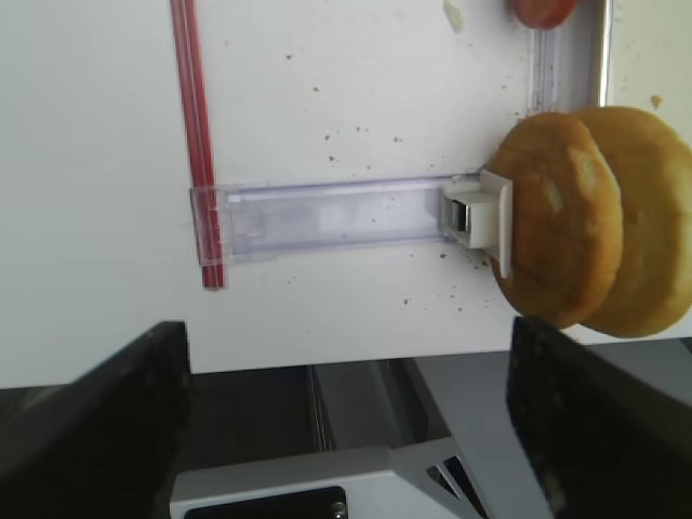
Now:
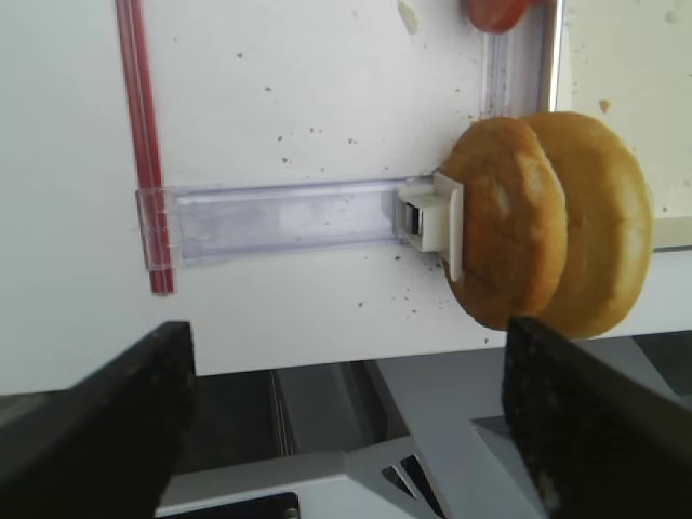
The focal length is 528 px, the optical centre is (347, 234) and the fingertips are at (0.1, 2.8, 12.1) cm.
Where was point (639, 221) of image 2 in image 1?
out of view
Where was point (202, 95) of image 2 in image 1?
[252, 95]
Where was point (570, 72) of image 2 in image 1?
[620, 68]
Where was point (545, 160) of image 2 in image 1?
[599, 155]
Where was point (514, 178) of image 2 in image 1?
[566, 173]
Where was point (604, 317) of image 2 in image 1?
[662, 315]
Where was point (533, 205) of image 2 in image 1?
[587, 201]
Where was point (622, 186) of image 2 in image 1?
[680, 180]
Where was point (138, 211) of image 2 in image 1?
[192, 208]
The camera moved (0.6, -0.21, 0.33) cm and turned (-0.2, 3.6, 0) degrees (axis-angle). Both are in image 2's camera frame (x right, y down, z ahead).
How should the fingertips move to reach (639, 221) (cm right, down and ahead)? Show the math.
Match in image 1: out of view, so can't triangulate
Depth: about 18.3 cm
Right of the camera = (x - centre x) * depth / focal length = (639 - 347) * 18.3 / 528 = 10.1 cm
Down from the camera = (y - centre y) * depth / focal length = (221 - 234) * 18.3 / 528 = -0.5 cm
Offset = (right, down, depth) - fingertips = (10.1, -0.5, 18.3) - (0.1, 2.8, 12.1) = (10.0, -3.3, 6.2) cm
Would the fingertips close on that exact spot? no
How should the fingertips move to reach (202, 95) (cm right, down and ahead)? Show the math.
Match in image 1: (252, 95)
Lens distortion: small
Corrected for the turn = (252, 95) rotated by (0.2, -3.6, 0) degrees = (217, 91)
Disparity in x = 217 - 202 = 15 px
Pixels from centre = 217 - 347 = -130 px
Depth = (focal length * move right - pixels from centre * move ahead) / disparity = (528 * 0.6 - (-130) * 0.33) / 15 = (316.8 - (-42.9)) / 15 = 359.7 / 15 = 24.0 cm
Right of the camera = (x - centre x) * depth / focal length = (202 - 347) * 24.0 / 528 = -6.6 cm
Down from the camera = (y - centre y) * depth / focal length = (95 - 234) * 24.0 / 528 = -6.3 cm
Offset = (right, down, depth) - fingertips = (-6.6, -6.3, 24.0) - (0.1, 2.8, 12.1) = (-6.7, -9.1, 11.9) cm
Would the fingertips close on that exact spot? no
